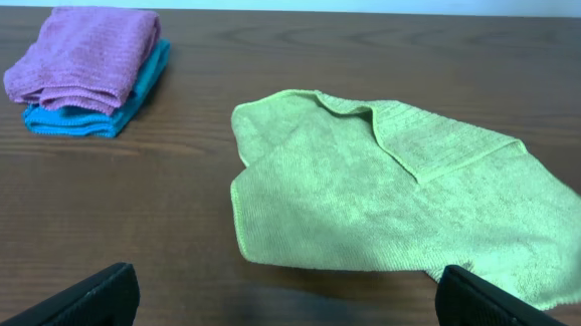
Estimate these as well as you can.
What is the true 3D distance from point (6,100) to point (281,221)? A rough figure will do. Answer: 14 inches.
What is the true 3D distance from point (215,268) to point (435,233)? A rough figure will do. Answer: 7 inches.
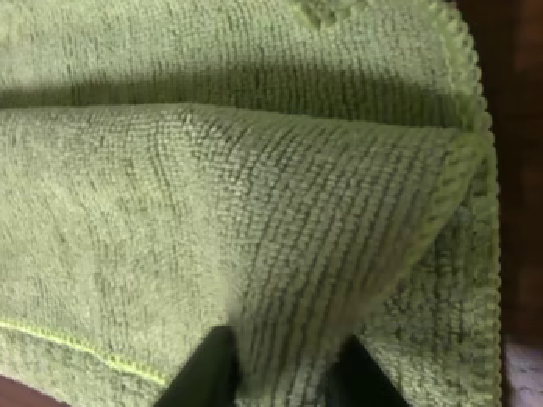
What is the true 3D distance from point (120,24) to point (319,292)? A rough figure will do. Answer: 3 inches.
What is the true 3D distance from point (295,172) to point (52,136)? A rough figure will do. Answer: 3 inches.
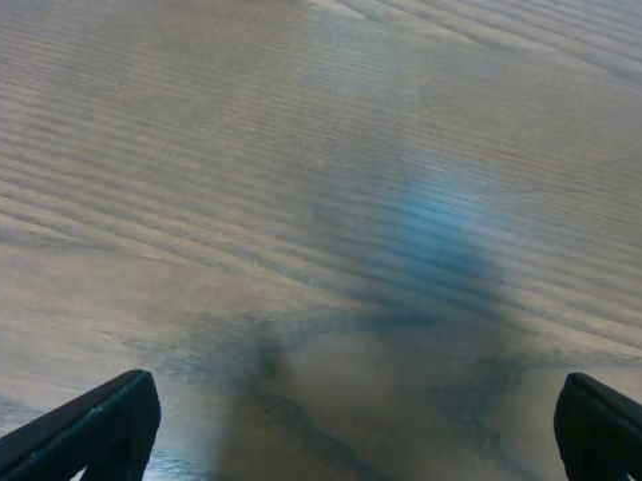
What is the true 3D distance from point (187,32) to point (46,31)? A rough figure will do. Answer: 3 inches.
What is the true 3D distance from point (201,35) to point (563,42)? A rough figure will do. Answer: 9 inches.
